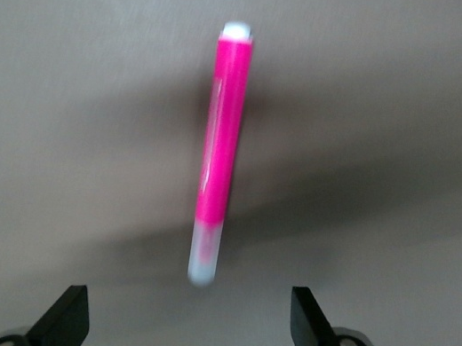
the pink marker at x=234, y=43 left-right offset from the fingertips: 2 centimeters to the right
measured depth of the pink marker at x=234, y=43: 14 centimeters
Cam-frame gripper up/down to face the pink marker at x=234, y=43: Up
